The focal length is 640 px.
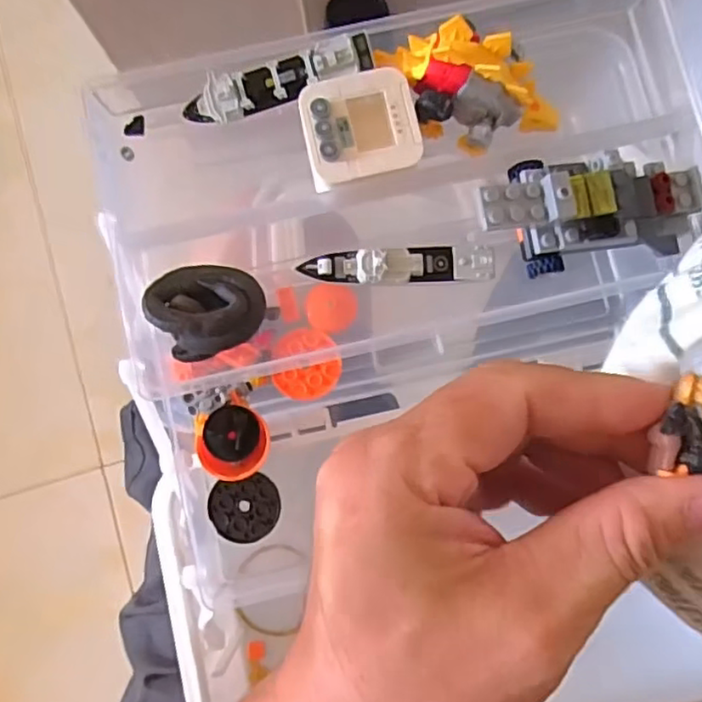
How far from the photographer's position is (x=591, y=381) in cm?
17.4

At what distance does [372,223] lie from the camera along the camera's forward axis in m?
0.421

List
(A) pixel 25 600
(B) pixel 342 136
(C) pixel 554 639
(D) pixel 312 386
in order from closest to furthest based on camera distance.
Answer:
(C) pixel 554 639
(B) pixel 342 136
(D) pixel 312 386
(A) pixel 25 600

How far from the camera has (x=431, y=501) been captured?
161 millimetres

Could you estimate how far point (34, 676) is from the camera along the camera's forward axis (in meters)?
0.944

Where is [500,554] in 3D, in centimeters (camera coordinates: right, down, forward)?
(3.9, 5.3, 16.6)

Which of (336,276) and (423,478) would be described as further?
(336,276)

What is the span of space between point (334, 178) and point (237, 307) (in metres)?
0.060

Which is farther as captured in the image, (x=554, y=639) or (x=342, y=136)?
(x=342, y=136)

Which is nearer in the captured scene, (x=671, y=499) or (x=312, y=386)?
(x=671, y=499)

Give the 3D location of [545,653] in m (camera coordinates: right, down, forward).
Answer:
(0.047, 0.073, 0.155)

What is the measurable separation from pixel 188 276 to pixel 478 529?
14.1 centimetres

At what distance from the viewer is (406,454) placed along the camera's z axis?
16.2 centimetres

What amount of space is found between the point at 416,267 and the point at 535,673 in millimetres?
146

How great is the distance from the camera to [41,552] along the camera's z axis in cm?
92.2

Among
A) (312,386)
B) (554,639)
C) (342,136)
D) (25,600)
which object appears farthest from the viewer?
(25,600)

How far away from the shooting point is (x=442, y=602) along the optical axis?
0.160 metres

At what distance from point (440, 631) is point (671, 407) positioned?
0.087 m

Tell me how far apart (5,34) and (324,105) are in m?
0.881

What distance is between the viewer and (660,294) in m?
0.216

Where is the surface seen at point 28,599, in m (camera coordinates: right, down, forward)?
(-0.468, 0.361, 0.931)

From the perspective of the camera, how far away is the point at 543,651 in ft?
0.508

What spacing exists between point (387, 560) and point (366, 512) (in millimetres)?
13
